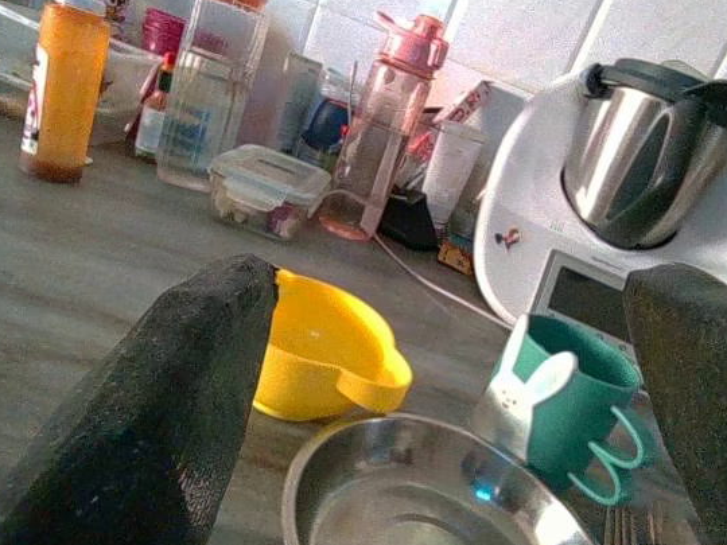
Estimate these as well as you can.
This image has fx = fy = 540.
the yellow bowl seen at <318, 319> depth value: 36 cm
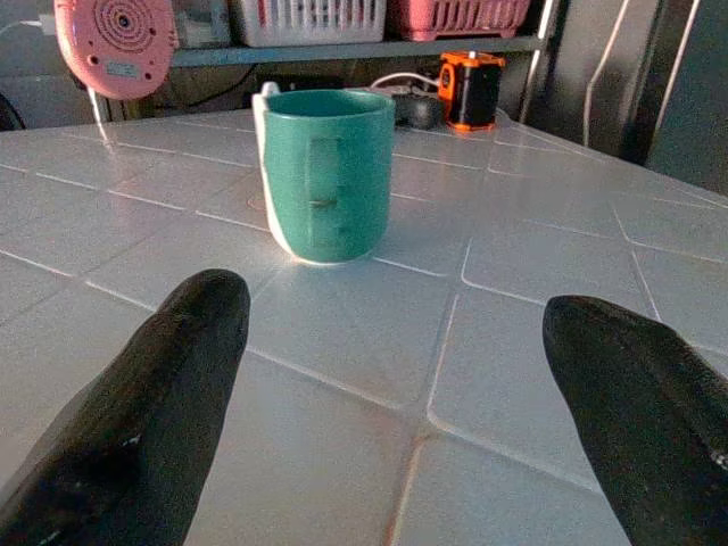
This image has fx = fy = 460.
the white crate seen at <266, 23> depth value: 65 cm
